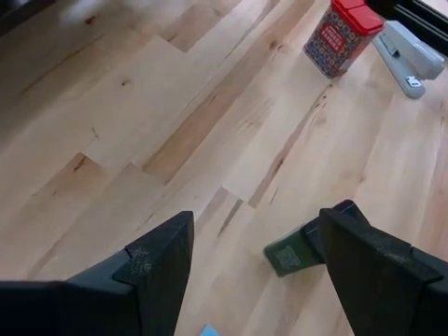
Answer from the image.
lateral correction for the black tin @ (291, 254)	4.4 cm right
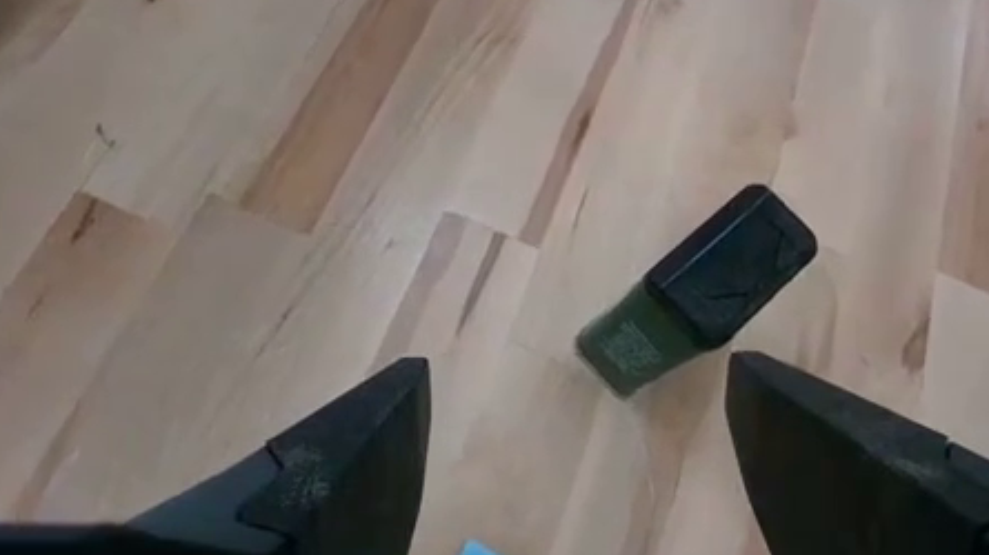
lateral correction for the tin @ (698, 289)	4.8 cm right
